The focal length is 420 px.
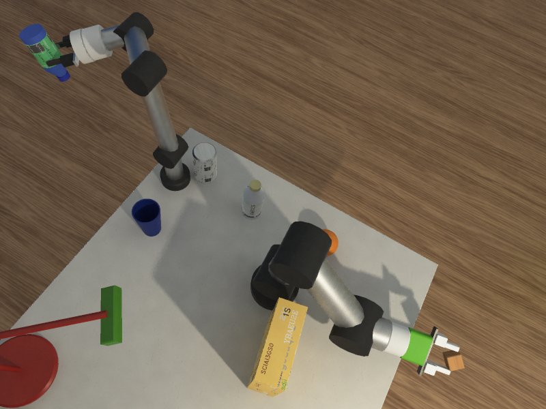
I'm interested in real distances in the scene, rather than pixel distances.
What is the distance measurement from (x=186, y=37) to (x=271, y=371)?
7.187ft

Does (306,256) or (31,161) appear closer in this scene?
(306,256)

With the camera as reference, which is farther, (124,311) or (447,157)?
(447,157)

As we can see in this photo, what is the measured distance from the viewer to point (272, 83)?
2391 mm

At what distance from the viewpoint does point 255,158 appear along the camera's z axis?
2.141 metres

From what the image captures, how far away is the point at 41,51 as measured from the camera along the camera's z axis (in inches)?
38.08

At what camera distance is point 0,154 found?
6.526 feet

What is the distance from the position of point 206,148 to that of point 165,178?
0.502 feet

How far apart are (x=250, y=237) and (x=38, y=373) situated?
59.3cm

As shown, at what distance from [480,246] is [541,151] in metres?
0.790

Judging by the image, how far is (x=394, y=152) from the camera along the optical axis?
88.95 inches

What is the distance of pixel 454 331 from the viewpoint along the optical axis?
6.024 feet

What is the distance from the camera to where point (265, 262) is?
0.996 m

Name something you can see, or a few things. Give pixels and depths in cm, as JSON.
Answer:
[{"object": "cup", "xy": [147, 215], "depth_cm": 113.2}, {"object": "bottle", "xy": [252, 200], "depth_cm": 110.2}, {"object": "box", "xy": [278, 348], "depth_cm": 83.2}, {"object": "can", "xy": [205, 162], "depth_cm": 113.5}]

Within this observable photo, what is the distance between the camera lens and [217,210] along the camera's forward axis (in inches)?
47.34

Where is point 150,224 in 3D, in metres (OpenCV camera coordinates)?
(-0.310, 0.051, 1.059)

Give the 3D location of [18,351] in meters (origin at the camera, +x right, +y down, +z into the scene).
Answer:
(-0.584, 0.337, 0.960)

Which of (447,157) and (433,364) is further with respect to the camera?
(447,157)
